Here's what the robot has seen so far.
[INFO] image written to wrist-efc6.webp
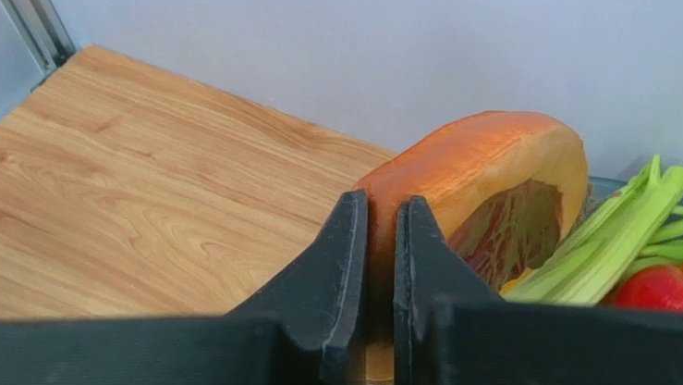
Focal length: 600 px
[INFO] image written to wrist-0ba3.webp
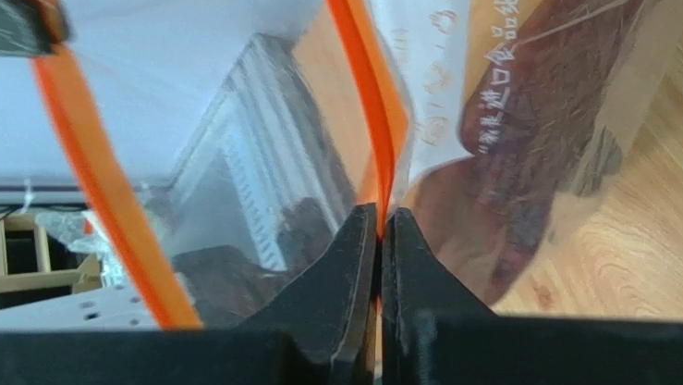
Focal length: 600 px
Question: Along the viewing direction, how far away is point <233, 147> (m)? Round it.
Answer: 0.71 metres.

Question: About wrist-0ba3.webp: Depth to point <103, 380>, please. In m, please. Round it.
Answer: 0.03 metres.

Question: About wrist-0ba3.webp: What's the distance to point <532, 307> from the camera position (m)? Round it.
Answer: 0.40 metres.

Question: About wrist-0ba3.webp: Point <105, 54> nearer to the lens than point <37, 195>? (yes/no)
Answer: Yes.

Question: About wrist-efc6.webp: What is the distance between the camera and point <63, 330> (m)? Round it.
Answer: 0.04 metres.

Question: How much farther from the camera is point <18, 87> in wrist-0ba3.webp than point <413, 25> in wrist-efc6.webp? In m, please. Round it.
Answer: 0.23 metres.

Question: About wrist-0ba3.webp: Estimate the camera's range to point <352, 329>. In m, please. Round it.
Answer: 0.08 metres.

